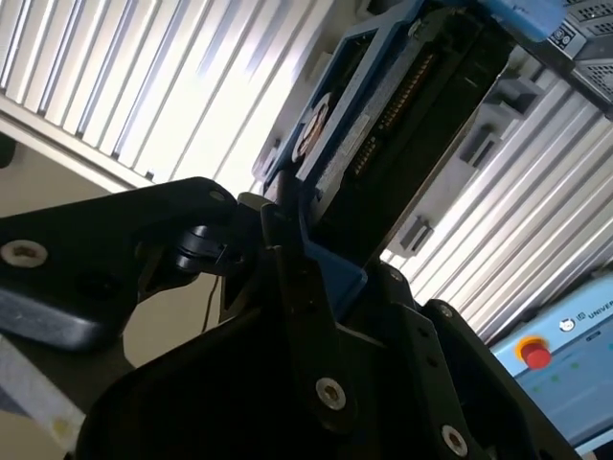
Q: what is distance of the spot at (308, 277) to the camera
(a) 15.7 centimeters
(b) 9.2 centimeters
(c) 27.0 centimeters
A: b
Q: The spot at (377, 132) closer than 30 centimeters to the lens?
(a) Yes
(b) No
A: a
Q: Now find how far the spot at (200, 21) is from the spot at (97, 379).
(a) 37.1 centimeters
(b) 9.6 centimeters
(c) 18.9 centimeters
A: a
